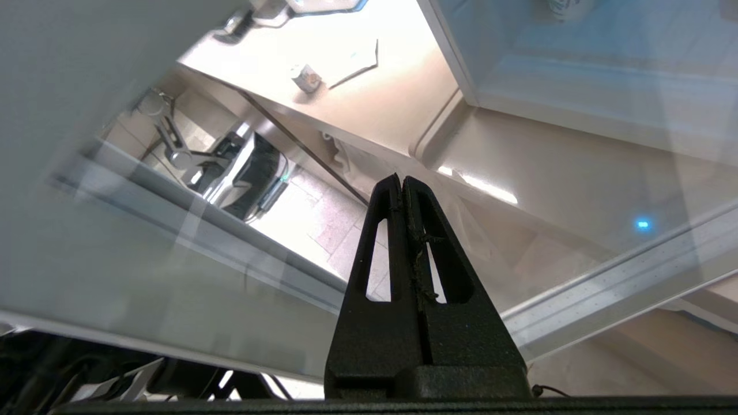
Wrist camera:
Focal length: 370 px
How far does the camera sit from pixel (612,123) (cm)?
39.4 centimeters.
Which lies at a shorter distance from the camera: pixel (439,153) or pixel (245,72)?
Pixel (439,153).
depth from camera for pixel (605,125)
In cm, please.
40.1 centimeters.
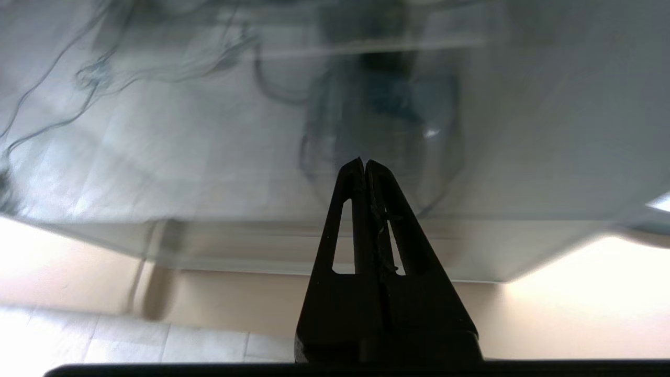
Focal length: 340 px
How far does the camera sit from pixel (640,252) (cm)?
33.4 centimeters.
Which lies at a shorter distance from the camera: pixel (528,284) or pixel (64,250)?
Pixel (528,284).
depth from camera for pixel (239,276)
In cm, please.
39.4 centimeters.
